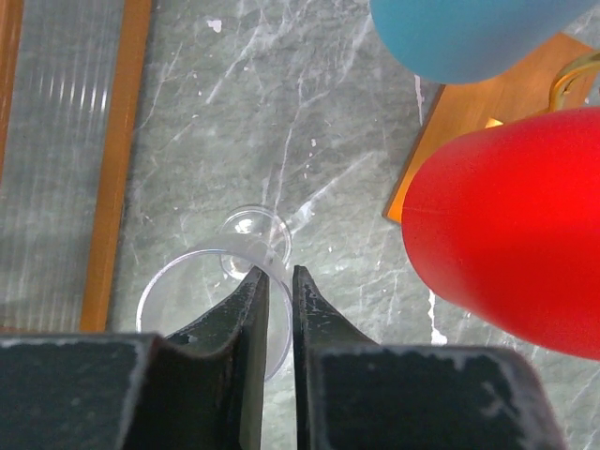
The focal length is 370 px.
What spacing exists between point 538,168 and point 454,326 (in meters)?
0.285

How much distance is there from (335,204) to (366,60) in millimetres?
134

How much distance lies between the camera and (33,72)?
0.316m

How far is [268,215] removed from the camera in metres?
0.333

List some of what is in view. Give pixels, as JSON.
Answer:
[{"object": "wine glass", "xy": [192, 300]}]

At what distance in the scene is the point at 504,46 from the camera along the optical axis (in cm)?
13.1

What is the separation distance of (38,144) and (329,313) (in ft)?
1.111

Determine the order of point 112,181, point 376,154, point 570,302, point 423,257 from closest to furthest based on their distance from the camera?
point 570,302, point 423,257, point 112,181, point 376,154

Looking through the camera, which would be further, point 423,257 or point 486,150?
point 423,257

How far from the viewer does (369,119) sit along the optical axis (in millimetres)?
334

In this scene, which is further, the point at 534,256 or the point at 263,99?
the point at 263,99

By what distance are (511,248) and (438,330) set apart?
0.272 meters

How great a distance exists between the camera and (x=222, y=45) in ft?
1.065

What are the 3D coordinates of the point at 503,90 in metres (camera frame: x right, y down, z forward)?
(0.180, -0.120, 0.319)

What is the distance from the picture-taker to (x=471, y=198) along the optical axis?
0.381ft

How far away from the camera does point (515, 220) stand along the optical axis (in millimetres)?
99

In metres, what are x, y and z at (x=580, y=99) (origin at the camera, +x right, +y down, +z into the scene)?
(0.250, -0.113, 0.322)

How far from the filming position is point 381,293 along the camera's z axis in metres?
0.341
